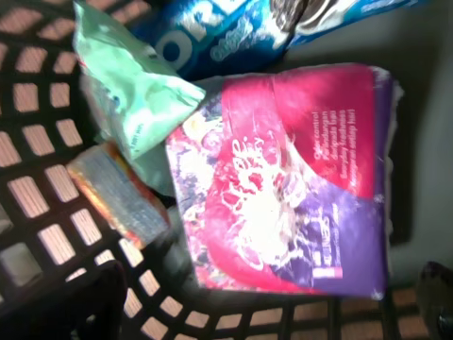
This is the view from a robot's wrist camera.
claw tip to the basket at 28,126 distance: 20.0 cm
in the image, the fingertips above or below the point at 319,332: above
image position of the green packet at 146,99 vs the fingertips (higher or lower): higher
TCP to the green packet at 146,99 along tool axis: 8.0 cm
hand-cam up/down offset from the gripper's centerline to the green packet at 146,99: up 3.7 cm
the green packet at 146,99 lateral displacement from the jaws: left 6.0 cm
